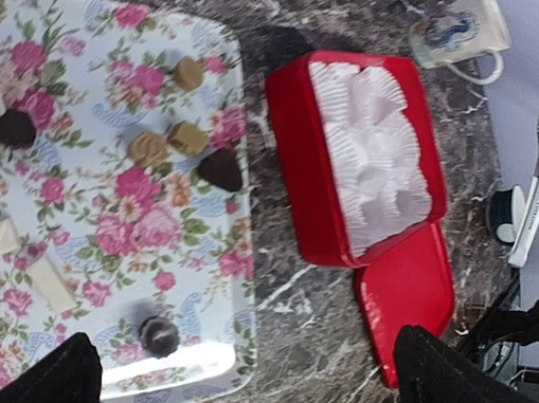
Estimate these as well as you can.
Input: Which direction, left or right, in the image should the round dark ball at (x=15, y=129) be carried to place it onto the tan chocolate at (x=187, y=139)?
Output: right
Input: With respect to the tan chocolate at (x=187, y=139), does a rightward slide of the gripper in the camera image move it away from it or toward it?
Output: away from it
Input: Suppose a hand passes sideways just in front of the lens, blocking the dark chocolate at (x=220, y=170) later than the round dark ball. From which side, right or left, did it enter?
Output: left
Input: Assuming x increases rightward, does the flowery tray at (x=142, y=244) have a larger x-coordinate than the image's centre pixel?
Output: no
